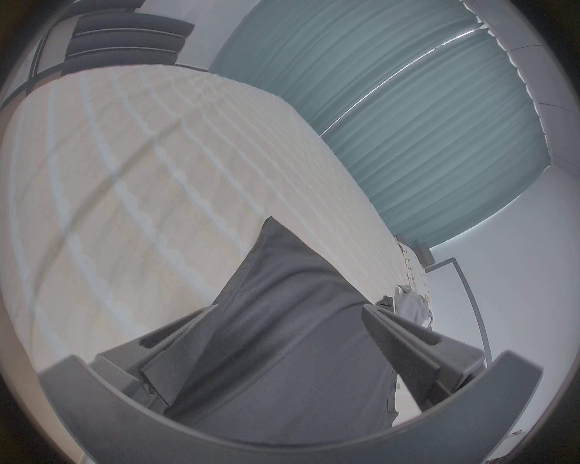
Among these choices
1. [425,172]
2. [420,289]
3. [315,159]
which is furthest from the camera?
[425,172]

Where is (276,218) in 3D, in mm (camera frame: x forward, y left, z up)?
(288, 24, 26)

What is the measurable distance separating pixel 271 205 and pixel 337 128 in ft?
4.560

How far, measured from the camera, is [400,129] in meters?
1.036

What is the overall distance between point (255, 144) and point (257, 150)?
0.085 feet

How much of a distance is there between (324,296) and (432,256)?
1.810 metres

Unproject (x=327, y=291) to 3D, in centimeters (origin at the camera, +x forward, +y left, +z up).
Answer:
(28.6, -7.3, -11.3)

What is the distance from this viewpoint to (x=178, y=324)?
0.061 metres

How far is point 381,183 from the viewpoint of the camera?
4.476 ft

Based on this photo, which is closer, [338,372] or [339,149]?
[338,372]

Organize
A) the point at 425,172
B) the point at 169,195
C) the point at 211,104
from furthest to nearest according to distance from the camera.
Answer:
the point at 425,172 → the point at 211,104 → the point at 169,195

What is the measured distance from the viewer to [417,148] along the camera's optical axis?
1.055 meters

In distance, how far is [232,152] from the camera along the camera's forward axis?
286 mm

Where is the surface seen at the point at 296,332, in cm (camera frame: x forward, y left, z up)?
(20.0, -0.9, -14.1)

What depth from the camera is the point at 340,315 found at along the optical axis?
28.3 cm

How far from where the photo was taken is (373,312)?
0.081 m

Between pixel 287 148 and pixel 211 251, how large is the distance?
442mm

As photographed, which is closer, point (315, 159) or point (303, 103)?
point (315, 159)

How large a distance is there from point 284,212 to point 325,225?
146 mm

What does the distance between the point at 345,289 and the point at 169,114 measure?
513 millimetres

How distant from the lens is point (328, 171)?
0.690 metres

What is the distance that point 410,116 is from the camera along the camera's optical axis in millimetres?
932

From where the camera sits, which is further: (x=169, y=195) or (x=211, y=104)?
(x=211, y=104)
